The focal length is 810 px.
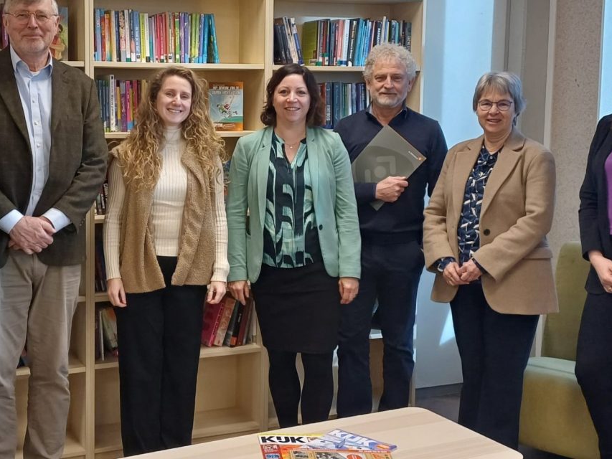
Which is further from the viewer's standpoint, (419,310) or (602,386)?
(419,310)

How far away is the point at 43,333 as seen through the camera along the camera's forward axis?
110 inches

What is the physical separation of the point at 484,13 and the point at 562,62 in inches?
18.6

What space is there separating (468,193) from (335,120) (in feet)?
3.16

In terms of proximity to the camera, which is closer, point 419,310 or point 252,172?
point 252,172

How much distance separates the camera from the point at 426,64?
412 cm

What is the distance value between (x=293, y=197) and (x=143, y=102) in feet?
2.10

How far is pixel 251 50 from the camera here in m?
3.53

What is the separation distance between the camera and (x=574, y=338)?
3.54 meters

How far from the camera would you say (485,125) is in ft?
9.63

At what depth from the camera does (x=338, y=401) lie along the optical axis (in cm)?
322

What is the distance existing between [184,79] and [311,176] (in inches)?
22.7

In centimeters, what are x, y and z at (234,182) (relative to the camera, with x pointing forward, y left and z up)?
(303, 27, 18)

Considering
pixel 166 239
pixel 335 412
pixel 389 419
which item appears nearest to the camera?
pixel 389 419

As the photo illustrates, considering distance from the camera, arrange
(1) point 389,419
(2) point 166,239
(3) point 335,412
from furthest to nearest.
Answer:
(3) point 335,412 > (2) point 166,239 > (1) point 389,419

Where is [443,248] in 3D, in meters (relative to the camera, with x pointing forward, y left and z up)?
(2.97, -0.50, -0.07)

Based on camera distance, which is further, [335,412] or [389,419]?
[335,412]

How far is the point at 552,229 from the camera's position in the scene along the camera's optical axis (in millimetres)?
4150

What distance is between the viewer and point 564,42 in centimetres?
400

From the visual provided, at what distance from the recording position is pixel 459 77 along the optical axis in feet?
13.7

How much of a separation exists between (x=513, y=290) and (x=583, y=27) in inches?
65.3

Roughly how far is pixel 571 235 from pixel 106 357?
2275 millimetres

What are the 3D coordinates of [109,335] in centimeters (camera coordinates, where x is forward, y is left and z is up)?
(332, 81, -44)
